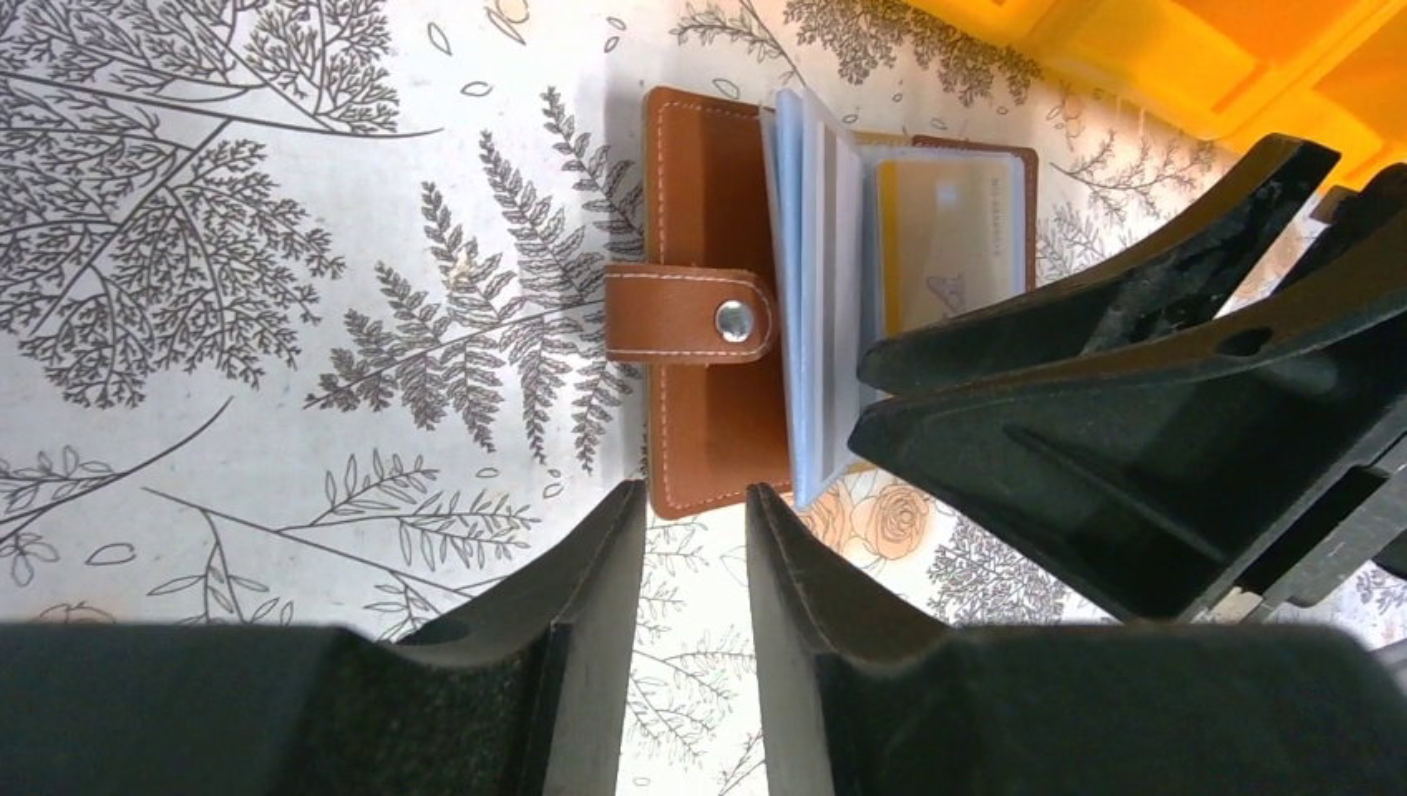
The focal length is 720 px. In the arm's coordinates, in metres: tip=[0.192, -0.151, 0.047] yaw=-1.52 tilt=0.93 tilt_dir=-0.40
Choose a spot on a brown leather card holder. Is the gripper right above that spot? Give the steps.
Brown leather card holder: at (704, 249)
Spot straight below the gripper: (617, 468)
Gap right in the image ≈ 0.015 m
Gap up in the image ≈ 0.055 m
Image right, in the arm's axes = (cos(yaw), sin(yaw)) = (cos(-1.52), sin(-1.52)) = (0.051, -0.999)
Image up, in the arm's axes = (-sin(yaw), cos(yaw)) = (0.999, 0.051)
Move = gap right × image right + gap up × image up = 0.015 × (0.051, -0.999) + 0.055 × (0.999, 0.051) = (0.056, -0.012) m
Target = tip + move = (0.192, -0.151) + (0.056, -0.012) = (0.248, -0.163) m
Distance to move = √(0.056² + (-0.012)²) = 0.057 m
Lined up (within 0.02 m)? 0.057 ≥ 0.02, so no
